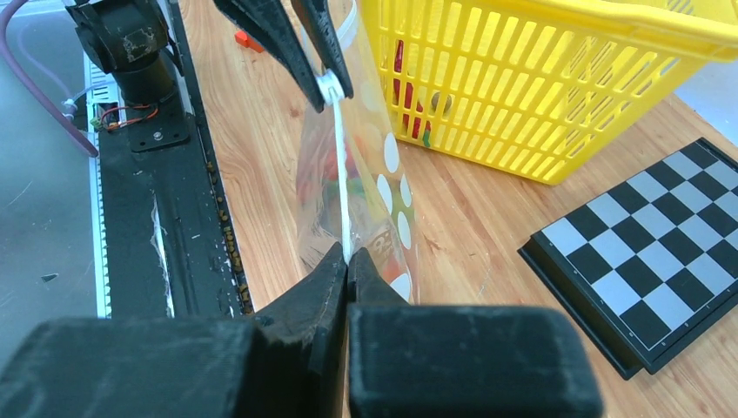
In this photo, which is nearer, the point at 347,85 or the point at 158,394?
the point at 158,394

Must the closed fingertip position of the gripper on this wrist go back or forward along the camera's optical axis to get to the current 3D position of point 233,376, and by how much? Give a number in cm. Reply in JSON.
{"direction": "back", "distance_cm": 11.6}

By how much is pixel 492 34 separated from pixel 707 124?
0.48 metres

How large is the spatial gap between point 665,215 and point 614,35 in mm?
249

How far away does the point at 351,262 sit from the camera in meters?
0.12

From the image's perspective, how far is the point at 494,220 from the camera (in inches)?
17.45

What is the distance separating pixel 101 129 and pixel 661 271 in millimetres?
675

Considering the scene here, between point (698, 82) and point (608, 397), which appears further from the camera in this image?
point (698, 82)

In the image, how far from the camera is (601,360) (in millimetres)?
365

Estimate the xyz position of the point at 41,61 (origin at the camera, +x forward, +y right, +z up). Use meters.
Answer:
(0.536, -0.470, 0.211)

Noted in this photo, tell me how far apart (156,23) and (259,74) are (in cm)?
15.9

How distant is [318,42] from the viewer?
0.520ft

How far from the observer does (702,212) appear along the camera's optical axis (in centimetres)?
42.5

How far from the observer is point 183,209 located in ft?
1.39

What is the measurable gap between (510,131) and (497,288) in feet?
0.56

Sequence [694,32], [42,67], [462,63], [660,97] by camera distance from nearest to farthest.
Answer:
[694,32], [660,97], [462,63], [42,67]

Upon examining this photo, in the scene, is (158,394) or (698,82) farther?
(698,82)

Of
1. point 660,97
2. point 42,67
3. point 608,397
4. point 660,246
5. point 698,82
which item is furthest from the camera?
point 698,82

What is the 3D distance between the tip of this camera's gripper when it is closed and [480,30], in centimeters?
26.3

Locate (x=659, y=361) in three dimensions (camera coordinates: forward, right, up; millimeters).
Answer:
(331, 264, -139)

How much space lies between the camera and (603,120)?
0.36 m

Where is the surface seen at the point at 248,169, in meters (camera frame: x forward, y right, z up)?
(0.461, -0.144, 0.047)

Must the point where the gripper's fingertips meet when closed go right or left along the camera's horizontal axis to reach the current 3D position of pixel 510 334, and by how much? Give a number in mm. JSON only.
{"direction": "right", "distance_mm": 19}

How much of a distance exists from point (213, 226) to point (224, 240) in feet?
0.07

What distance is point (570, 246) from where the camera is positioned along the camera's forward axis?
0.39 m

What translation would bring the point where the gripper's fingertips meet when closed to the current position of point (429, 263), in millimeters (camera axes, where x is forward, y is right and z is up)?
(260, 76, -44)

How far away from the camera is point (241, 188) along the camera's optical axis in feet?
1.46
